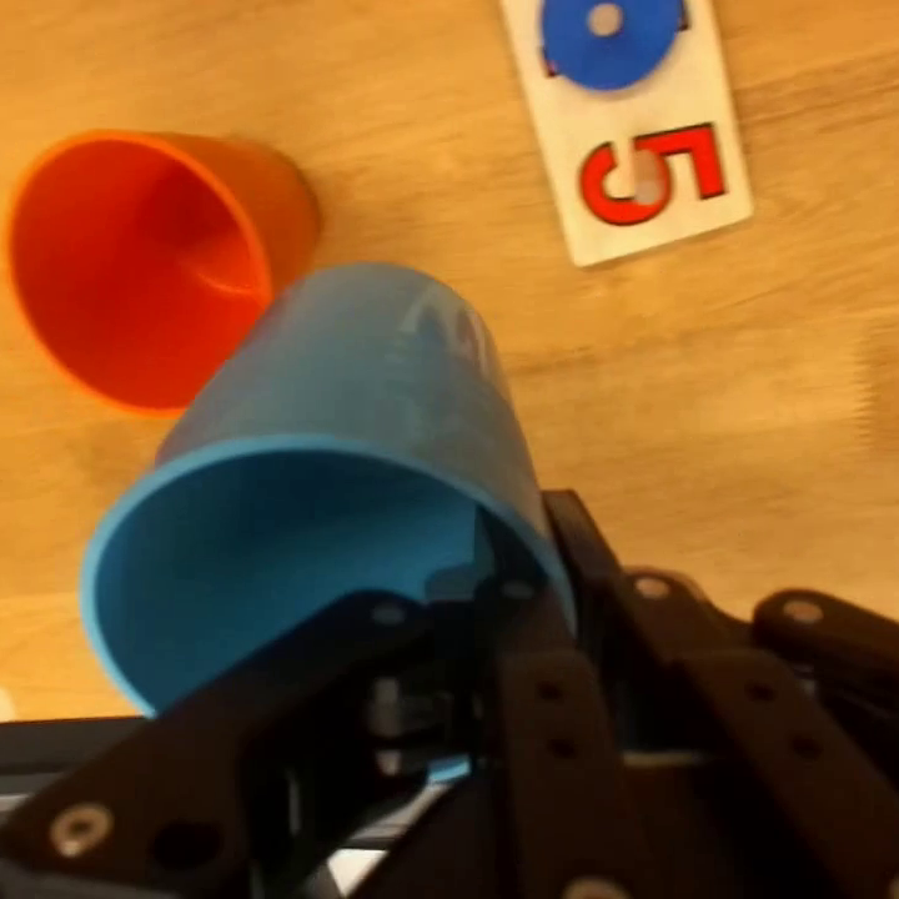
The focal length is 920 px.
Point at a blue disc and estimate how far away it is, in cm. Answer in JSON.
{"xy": [604, 64], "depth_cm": 25.9}
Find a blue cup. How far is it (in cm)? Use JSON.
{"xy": [360, 428], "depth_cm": 12.3}
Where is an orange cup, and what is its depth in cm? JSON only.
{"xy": [160, 220], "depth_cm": 31.5}
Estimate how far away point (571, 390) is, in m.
0.323
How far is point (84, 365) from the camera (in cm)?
27.7
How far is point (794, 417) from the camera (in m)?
0.309
